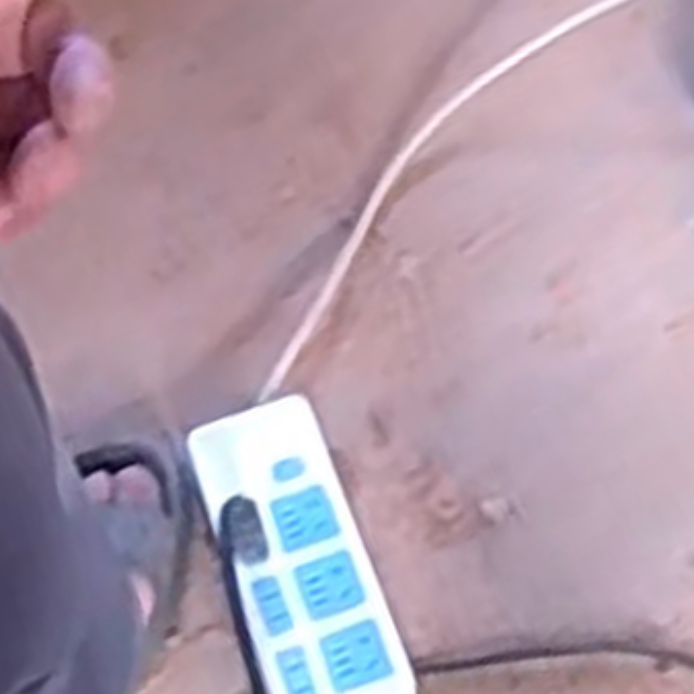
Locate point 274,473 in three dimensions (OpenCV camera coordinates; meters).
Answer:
(-0.042, 0.072, 0.946)

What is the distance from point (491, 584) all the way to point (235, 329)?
0.224m

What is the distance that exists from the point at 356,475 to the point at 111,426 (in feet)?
0.510

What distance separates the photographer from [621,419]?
986 mm

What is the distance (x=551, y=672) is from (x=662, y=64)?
0.398 meters

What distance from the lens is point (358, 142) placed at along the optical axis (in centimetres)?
106.4

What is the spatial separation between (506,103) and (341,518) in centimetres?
30.3

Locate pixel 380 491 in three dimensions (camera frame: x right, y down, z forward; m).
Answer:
(0.020, 0.085, 0.976)

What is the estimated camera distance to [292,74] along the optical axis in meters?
1.106

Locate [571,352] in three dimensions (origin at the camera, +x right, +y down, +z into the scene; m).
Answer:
(0.138, 0.003, 1.005)

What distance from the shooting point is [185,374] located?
101.8 centimetres

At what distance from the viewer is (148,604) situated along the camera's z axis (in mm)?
913

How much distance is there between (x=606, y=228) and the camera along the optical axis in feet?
3.389

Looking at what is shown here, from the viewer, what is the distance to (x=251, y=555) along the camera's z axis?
905 mm

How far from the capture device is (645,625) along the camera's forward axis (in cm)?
94.3

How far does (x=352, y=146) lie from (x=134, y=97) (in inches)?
6.33

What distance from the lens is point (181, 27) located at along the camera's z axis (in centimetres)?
113.3

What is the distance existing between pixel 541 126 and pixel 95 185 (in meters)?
0.301
